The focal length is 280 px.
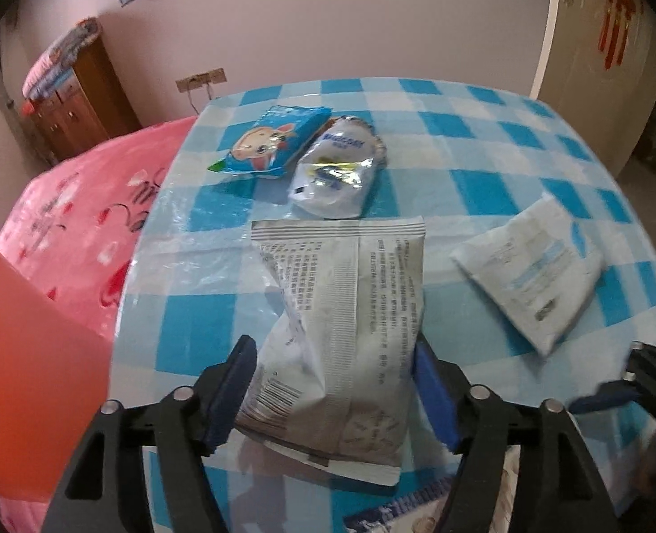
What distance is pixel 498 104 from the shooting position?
0.298 meters

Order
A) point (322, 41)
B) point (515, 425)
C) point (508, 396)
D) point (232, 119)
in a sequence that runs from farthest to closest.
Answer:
1. point (322, 41)
2. point (232, 119)
3. point (508, 396)
4. point (515, 425)

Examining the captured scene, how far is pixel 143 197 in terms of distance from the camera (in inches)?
16.39

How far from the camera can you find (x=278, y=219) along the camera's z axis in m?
0.199

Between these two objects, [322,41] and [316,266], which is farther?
[322,41]

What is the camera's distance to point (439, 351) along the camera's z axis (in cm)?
14.3

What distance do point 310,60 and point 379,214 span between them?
1.340 metres

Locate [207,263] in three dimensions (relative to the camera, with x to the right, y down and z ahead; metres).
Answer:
(-0.086, -0.002, 0.183)

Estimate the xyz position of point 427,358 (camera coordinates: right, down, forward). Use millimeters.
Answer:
(37, 34, 93)

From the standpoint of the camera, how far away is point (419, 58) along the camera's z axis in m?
0.991

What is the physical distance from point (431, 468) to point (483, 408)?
7.9 cm

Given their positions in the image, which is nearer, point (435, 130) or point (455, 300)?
point (455, 300)

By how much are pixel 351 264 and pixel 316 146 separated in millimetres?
122

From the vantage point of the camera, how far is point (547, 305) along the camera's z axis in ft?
0.431

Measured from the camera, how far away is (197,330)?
158 millimetres

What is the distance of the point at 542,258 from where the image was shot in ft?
0.480

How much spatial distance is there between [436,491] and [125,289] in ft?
0.824

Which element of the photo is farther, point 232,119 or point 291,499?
point 232,119

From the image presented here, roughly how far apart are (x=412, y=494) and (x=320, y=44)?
1497 mm

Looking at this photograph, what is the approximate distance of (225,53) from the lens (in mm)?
1057

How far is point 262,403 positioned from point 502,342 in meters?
0.141

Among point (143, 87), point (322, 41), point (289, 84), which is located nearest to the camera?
point (289, 84)

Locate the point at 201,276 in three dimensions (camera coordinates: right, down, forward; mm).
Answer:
(-89, 7, 178)
